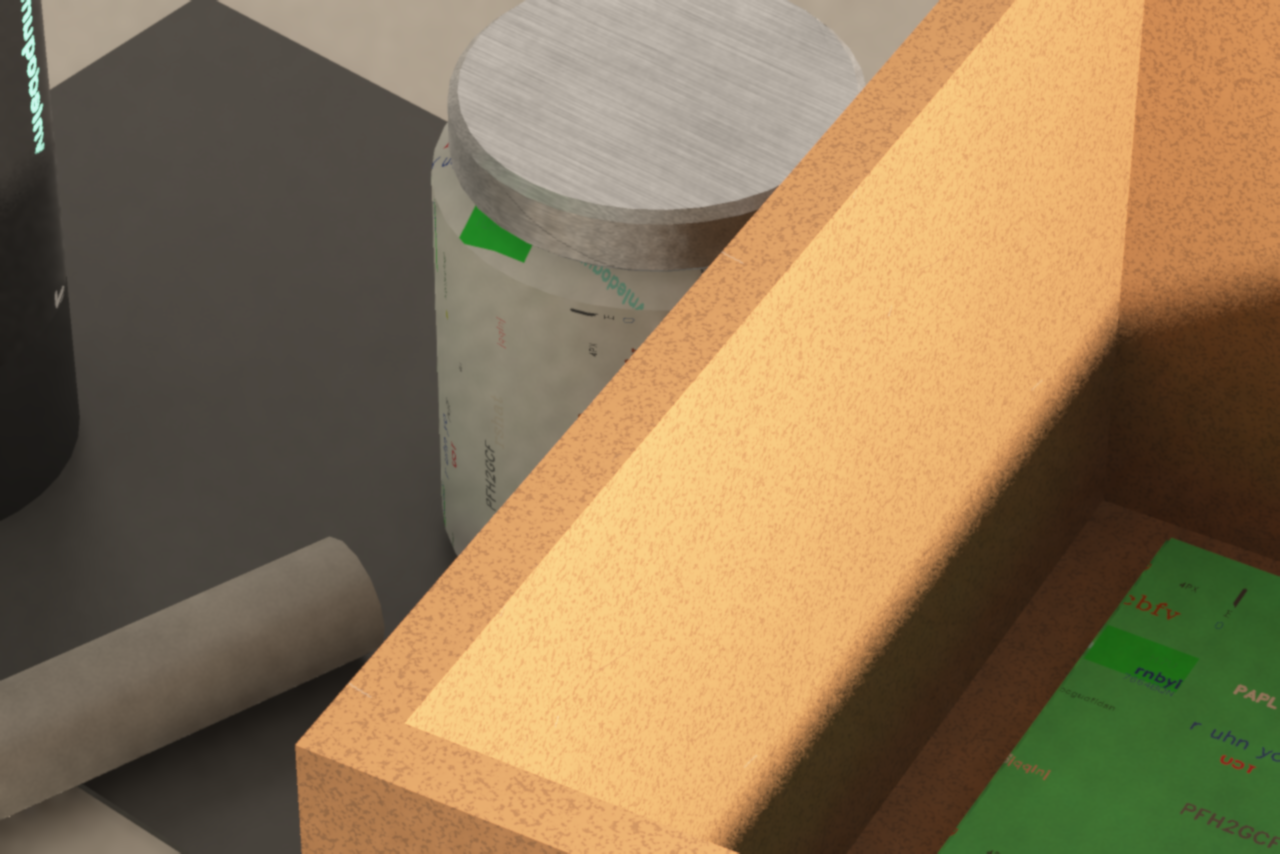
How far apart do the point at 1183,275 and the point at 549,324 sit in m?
0.13

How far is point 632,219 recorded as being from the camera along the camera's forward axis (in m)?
0.94

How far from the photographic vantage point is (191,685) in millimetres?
972

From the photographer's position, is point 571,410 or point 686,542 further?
point 571,410

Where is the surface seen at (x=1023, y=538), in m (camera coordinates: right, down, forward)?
(0.077, 0.022, 0.997)

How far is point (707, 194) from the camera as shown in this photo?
939 mm

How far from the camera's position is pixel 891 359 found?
89.1 centimetres

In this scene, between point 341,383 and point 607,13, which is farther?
point 341,383

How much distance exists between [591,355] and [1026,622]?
0.386ft

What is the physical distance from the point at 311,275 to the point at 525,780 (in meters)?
0.38

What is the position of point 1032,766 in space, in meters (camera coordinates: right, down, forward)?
(0.076, 0.066, 0.961)

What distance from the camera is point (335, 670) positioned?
1003 mm

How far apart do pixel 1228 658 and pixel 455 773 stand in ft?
0.94

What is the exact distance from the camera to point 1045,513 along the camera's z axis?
100.5cm

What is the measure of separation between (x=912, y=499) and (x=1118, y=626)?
8.3 cm

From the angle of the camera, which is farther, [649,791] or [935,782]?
[935,782]

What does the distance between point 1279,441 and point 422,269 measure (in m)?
0.21

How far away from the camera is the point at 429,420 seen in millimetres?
1063

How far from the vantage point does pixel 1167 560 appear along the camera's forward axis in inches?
39.62

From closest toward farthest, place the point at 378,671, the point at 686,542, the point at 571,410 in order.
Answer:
the point at 378,671 < the point at 686,542 < the point at 571,410

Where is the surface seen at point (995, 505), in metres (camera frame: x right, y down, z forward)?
(0.070, 0.015, 0.974)

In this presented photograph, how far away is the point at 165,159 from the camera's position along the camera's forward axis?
1.13 meters

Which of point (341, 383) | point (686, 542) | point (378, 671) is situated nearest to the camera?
point (378, 671)
